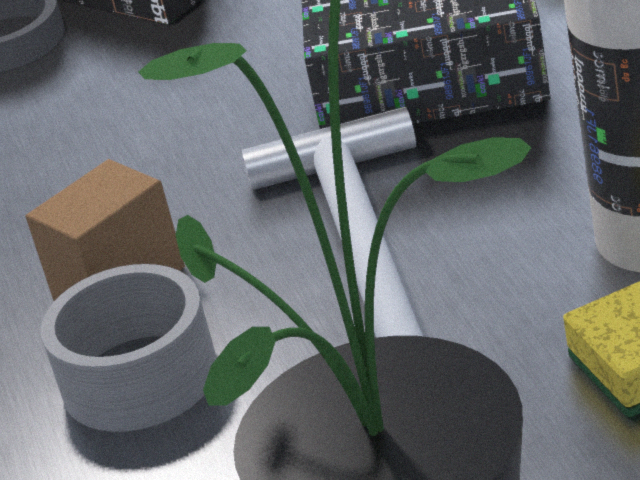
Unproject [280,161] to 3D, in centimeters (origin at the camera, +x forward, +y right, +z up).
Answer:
(126.0, -2.5, 5.0)

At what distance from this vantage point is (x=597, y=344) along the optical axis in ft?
3.411

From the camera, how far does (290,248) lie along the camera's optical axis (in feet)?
3.987

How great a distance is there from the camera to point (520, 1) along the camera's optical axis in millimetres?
1281

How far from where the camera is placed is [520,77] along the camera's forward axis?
4.219ft

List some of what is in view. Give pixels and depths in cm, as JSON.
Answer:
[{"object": "box", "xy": [103, 226], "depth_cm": 115.9}]

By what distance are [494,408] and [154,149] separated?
1.697 ft

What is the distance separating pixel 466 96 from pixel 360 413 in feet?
1.483

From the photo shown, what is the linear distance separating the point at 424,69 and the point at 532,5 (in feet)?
0.265

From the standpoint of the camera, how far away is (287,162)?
1.260 metres

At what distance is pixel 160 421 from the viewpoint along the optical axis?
3.610ft

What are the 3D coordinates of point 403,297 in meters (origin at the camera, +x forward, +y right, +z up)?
(1.118, 0.047, -0.033)

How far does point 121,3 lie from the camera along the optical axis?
150.0 cm

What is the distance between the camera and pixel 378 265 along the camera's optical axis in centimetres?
114.0

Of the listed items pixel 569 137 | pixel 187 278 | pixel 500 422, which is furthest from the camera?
pixel 569 137

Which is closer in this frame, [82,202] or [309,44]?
[82,202]

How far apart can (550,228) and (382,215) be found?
0.399 metres

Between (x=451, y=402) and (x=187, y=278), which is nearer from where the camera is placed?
(x=451, y=402)
